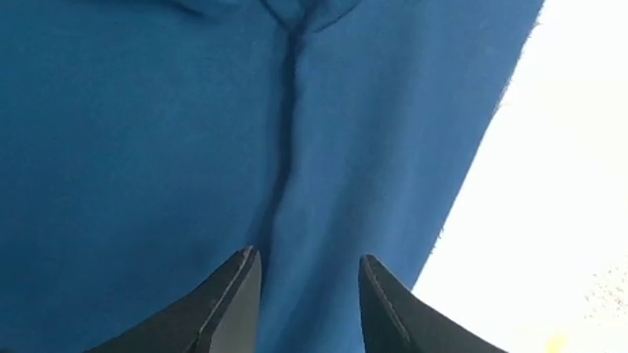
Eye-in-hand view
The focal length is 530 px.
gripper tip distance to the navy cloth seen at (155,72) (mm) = 71
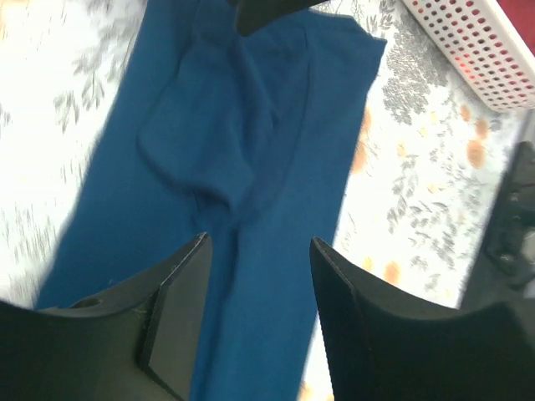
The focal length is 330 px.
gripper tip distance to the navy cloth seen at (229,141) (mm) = 141
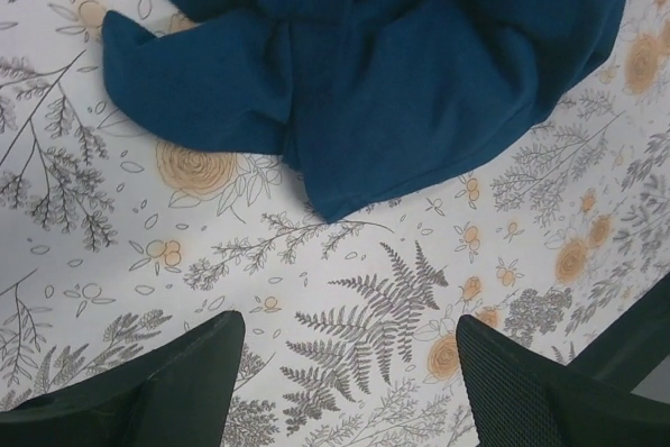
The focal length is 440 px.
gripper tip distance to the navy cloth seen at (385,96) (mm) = 112
